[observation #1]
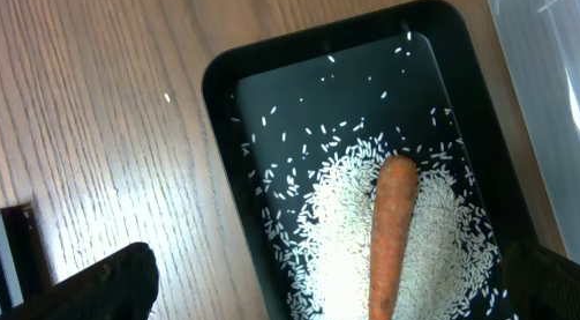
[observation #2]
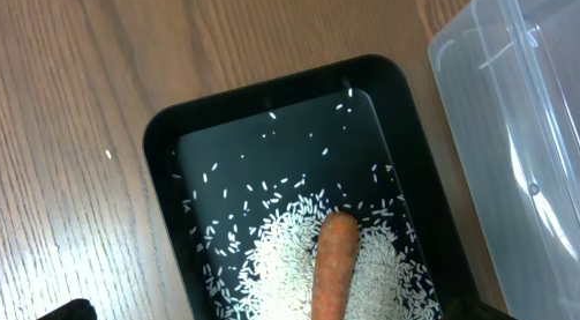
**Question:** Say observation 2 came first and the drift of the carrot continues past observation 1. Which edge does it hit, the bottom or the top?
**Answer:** the top

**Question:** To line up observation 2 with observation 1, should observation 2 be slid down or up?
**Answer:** up

